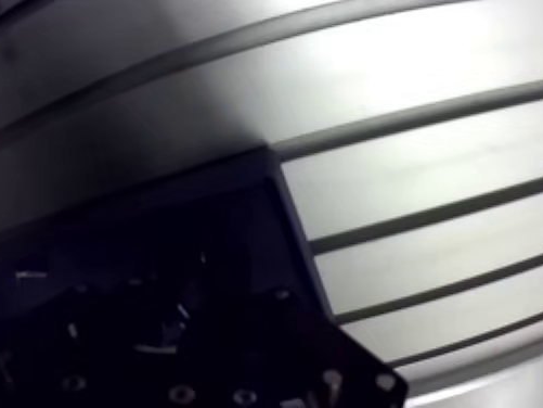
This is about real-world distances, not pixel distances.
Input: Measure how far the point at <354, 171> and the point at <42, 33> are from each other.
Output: Roughly 15 cm.
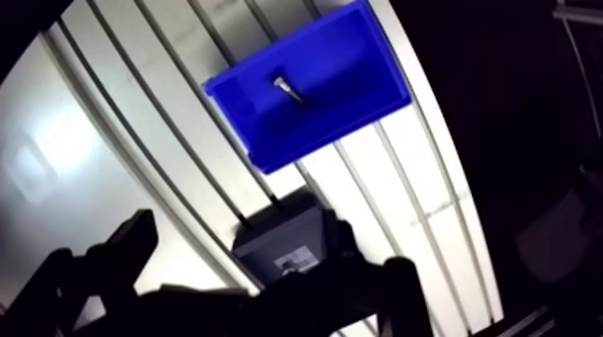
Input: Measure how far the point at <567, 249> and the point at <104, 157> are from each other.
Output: Roughly 150 cm.
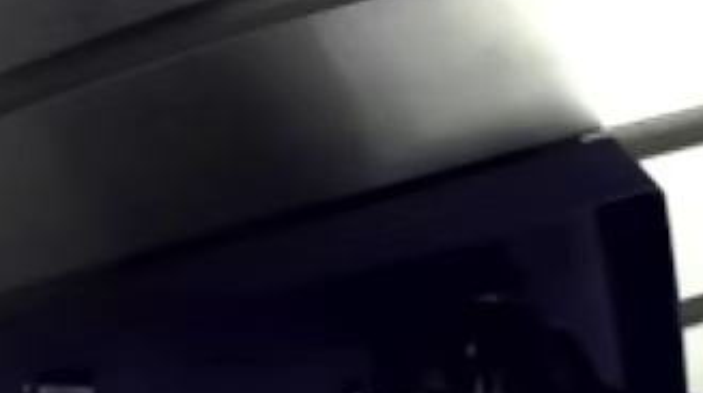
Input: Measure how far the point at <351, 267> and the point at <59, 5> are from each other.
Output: Roughly 8 cm.
